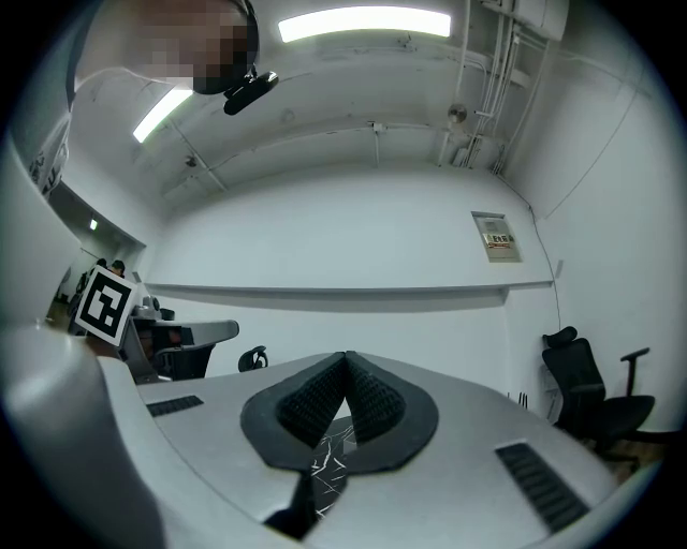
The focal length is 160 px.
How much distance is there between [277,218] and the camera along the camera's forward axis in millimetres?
1570

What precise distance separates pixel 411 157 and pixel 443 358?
220.2 centimetres

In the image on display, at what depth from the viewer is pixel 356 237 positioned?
4.396ft

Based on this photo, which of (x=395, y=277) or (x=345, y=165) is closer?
(x=395, y=277)

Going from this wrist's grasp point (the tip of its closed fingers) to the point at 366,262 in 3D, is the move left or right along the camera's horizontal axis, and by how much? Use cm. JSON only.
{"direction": "right", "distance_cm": 17.4}

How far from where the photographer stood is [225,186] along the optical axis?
6.703 ft

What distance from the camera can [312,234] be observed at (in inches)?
55.71

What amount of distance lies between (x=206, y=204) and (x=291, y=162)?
1.566 m

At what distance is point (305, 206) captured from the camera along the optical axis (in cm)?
157.6

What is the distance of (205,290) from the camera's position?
1.544 metres

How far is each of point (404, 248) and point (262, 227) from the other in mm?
1395

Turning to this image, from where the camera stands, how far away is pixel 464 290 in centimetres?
117.0

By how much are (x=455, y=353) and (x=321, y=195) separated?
1898 mm

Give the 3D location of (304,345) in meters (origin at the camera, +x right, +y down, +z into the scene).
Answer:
(-0.323, 0.579, 1.203)

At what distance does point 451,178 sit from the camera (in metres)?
1.515

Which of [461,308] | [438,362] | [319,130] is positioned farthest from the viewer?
[319,130]

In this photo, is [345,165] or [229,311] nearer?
[229,311]

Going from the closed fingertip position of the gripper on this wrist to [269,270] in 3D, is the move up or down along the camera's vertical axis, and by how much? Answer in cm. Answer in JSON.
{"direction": "up", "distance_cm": 7.3}

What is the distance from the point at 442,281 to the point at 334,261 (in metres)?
0.846

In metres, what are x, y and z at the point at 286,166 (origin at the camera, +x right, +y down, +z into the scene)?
(-0.779, -1.410, 1.850)

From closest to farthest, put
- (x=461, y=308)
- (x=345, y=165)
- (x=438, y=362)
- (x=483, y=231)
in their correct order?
(x=438, y=362)
(x=461, y=308)
(x=483, y=231)
(x=345, y=165)

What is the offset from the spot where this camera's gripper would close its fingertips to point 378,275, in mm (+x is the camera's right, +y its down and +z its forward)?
(255, -38, 1080)

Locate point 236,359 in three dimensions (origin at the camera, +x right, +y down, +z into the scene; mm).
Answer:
(-985, 790, 1210)

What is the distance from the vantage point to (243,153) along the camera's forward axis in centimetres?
152.7

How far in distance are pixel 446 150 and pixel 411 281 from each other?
1749 millimetres

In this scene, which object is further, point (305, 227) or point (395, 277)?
point (305, 227)

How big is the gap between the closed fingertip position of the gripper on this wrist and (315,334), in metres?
1.227
